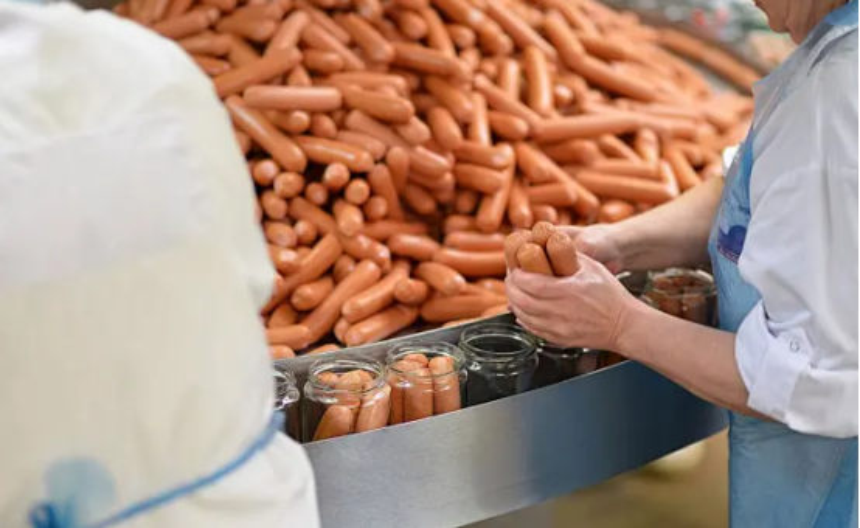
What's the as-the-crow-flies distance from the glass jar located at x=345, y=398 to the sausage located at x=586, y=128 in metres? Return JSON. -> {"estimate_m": 0.69}
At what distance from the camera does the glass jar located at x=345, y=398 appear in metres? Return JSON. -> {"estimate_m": 1.75}
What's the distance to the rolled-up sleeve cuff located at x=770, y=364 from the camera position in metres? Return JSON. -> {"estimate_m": 1.51}
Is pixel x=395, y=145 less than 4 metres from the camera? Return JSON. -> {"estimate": true}
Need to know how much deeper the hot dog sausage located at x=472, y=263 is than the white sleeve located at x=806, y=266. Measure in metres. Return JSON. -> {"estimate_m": 0.63}
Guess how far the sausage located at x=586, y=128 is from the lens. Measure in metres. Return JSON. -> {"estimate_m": 2.27}
